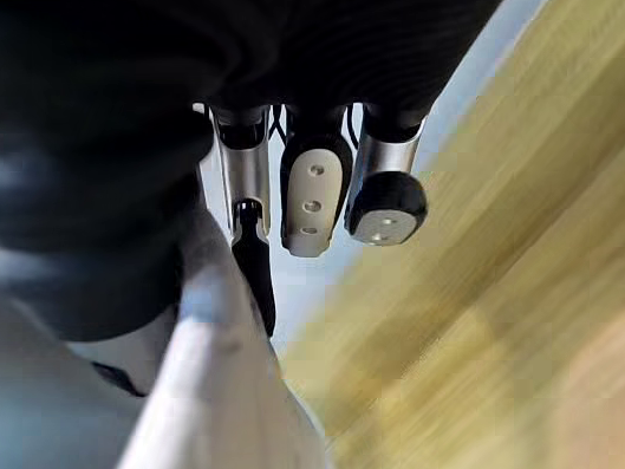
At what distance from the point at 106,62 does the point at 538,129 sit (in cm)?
20.3

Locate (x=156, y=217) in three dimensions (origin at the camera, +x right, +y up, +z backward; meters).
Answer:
(-0.029, 0.003, -0.065)

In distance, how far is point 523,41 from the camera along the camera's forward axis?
0.181 m

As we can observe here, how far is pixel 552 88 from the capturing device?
184mm

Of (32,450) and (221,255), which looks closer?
(221,255)

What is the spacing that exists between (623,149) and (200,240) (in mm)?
198

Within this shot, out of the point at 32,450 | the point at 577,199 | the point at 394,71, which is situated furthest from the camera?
the point at 577,199

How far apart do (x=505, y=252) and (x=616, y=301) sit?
0.235ft

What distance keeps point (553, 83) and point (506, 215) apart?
6.6 centimetres

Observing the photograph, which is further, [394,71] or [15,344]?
[15,344]

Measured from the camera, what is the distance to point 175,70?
4.7cm

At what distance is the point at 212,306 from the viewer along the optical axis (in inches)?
2.81

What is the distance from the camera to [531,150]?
19.2 centimetres

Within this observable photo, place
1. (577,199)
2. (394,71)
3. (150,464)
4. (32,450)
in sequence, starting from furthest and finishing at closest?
(577,199) > (32,450) > (394,71) > (150,464)

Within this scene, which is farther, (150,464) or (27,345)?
(27,345)

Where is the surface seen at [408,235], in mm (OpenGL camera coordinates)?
(30, -1, -116)

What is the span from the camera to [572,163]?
19.0 centimetres

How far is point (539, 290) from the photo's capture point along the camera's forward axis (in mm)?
177

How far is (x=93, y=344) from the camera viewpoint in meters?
0.066

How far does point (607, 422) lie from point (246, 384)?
0.114 metres

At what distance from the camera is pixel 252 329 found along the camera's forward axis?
7.6 centimetres

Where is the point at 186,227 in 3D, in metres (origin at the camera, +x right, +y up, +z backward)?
(-0.028, 0.002, -0.077)

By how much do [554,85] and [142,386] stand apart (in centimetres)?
21.4
